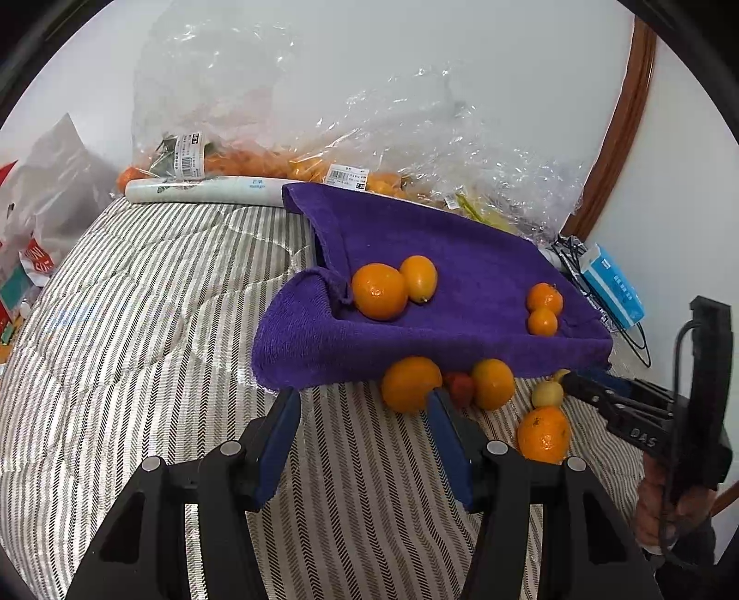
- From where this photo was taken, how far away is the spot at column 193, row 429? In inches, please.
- Maybe 4.7 in.
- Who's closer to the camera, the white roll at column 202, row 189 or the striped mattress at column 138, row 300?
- The striped mattress, it seems.
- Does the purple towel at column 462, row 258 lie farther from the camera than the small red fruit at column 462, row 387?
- yep
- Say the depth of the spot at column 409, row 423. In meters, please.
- Close to 0.158 m.
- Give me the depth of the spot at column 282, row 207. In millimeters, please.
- The spot at column 282, row 207 sits about 301 mm away.
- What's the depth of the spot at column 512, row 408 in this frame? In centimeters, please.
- Close to 18.5 cm.
